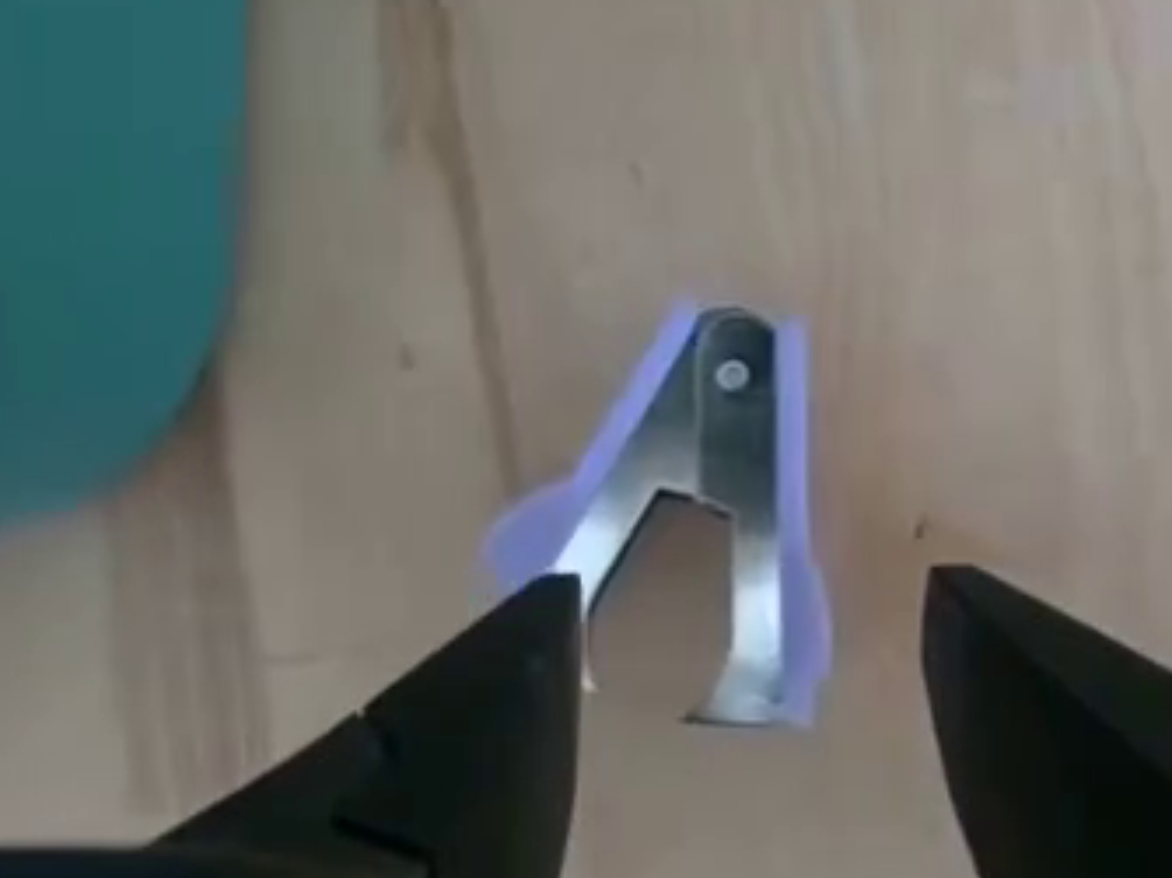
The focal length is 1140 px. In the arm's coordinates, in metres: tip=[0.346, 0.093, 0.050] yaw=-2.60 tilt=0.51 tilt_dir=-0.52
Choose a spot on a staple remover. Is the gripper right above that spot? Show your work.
Staple remover: pixel (732, 442)
Where the gripper would land: (803, 590)
Offset right in the picture ≈ -0.009 m
Offset up in the picture ≈ 0.020 m
Picture right, in the arm's axes = (cos(yaw), sin(yaw)) = (cos(-2.60), sin(-2.60)) = (-0.857, -0.516)
Picture up, in the arm's axes = (-sin(yaw), cos(yaw)) = (0.516, -0.857)
Move = offset right × picture right + offset up × picture up = -0.009 × (-0.857, -0.516) + 0.020 × (0.516, -0.857) = (0.018, -0.012) m
New position = tip + move = (0.346, 0.093) + (0.018, -0.012) = (0.364, 0.081) m
Length of the move = √(0.018² + (-0.012)²) = 0.022 m
Lined up (within 0.02 m)? 0.022 ≥ 0.02, so no
